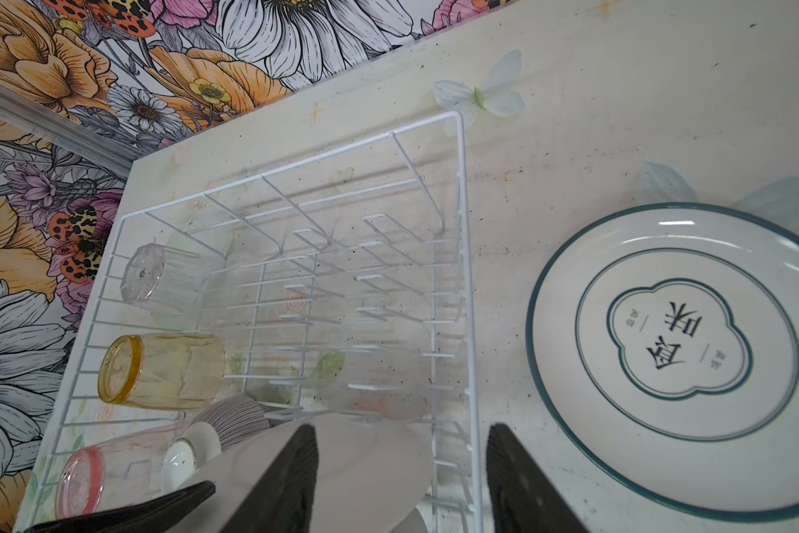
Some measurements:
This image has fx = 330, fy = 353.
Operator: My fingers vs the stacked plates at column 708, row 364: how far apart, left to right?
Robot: I need to move sideways to line up with the stacked plates at column 708, row 364, and the move is 19.8 centimeters to the right.
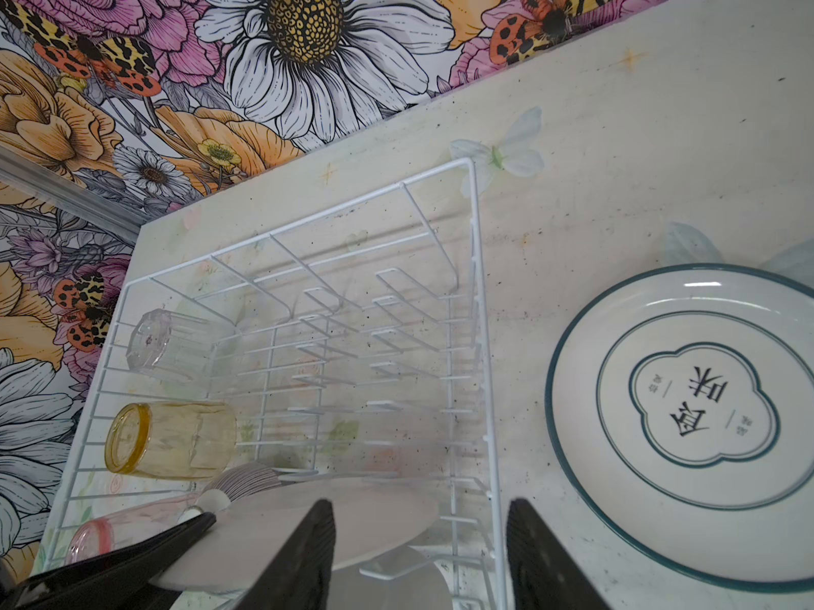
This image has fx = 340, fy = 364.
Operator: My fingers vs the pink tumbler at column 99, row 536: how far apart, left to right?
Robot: I need to move sideways to line up with the pink tumbler at column 99, row 536, and the move is 28.0 centimeters to the left.
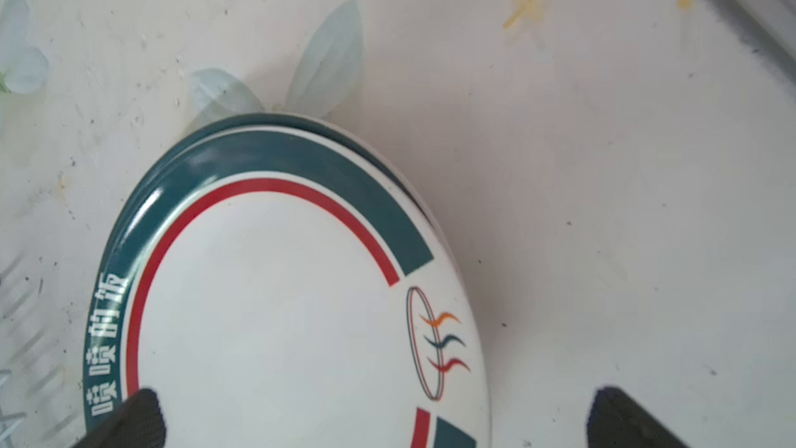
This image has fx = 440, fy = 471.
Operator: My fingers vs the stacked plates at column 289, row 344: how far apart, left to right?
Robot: I need to move sideways to line up with the stacked plates at column 289, row 344, and the move is 3.2 centimeters to the left.
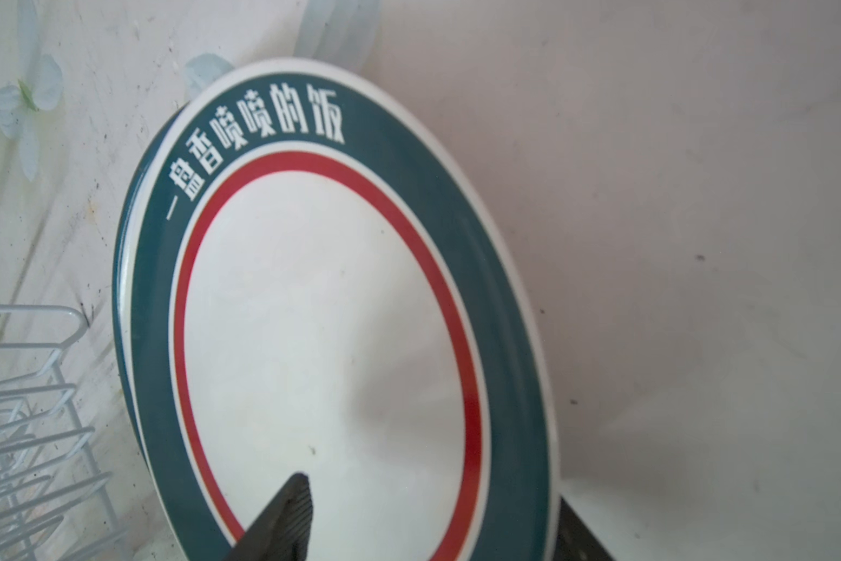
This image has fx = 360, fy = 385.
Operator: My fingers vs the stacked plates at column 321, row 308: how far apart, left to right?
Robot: I need to move sideways to line up with the stacked plates at column 321, row 308, and the move is 2.8 centimeters to the left.
